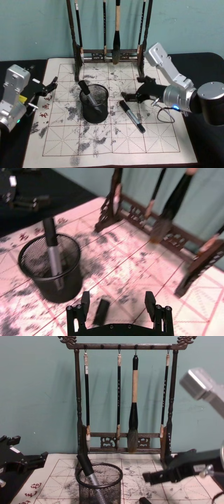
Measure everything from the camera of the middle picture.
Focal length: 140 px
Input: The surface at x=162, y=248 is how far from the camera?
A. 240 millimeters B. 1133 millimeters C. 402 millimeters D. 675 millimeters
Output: C
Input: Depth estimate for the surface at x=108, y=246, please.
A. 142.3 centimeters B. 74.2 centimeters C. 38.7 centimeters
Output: C
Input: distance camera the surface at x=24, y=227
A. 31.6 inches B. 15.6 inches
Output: B
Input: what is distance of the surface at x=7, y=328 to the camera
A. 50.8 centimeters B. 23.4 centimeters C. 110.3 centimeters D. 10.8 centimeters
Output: B
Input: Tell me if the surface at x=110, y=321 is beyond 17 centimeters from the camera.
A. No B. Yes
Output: B
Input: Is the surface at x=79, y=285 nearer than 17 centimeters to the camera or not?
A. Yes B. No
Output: B
